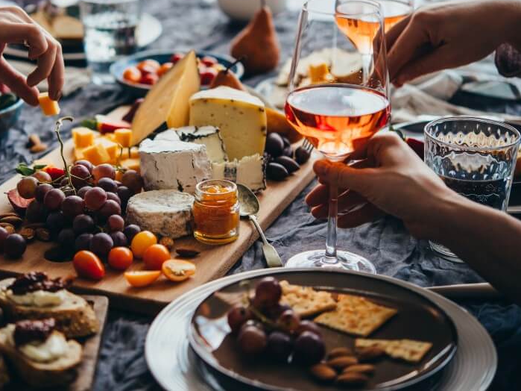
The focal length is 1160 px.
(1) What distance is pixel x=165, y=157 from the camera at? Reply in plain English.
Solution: That's 1.099 metres.
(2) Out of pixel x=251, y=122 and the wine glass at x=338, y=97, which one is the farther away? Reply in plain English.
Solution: Pixel x=251, y=122.
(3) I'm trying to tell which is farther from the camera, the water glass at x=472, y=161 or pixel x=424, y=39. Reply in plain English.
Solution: The more distant is pixel x=424, y=39.
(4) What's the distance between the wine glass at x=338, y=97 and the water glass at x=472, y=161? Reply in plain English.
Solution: Roughly 0.161 metres in a straight line.
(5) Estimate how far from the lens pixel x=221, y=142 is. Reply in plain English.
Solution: Maybe 1.179 metres.
